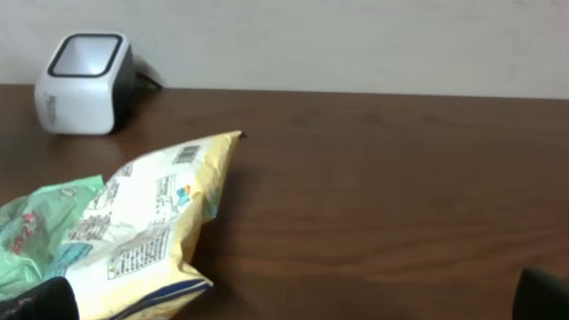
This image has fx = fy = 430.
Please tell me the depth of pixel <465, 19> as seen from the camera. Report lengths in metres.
About 0.552 m from the camera.
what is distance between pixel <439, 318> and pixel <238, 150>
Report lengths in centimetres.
26.6 cm
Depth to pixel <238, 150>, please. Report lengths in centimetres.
It's about 47.1 cm away.
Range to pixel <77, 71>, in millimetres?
Estimated at 491 mm.
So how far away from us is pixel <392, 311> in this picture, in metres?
The camera is 0.292 m from pixel <392, 311>.
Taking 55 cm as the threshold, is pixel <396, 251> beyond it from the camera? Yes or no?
no
